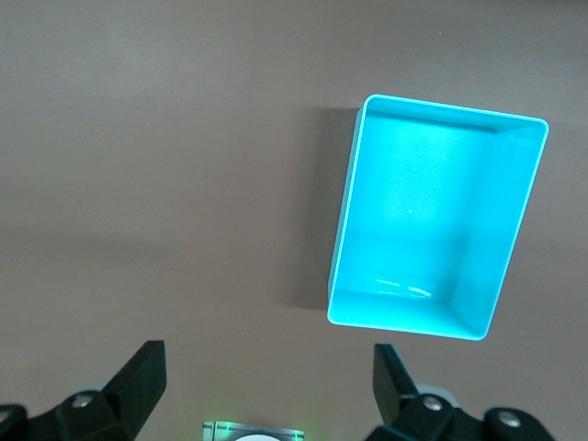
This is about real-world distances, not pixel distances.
* **point-to-point distance the spot at pixel (275, 416)–the spot at pixel (520, 265):** 52.3 cm.
* **the spot at pixel (190, 269) z-depth:** 60.0 cm.
* **depth reading for the spot at pixel (96, 186):** 56.4 cm.
* **depth of the spot at pixel (49, 415):** 10.4 cm.
* **nearer of the spot at pixel (298, 225) and the spot at pixel (275, 416):** The spot at pixel (298, 225).
* **3D dist the spot at pixel (298, 225) to the spot at pixel (190, 269):** 19.7 cm.
* **depth to the spot at pixel (520, 265):** 60.3 cm.
* **the spot at pixel (481, 341) depth (from camera):** 63.8 cm.
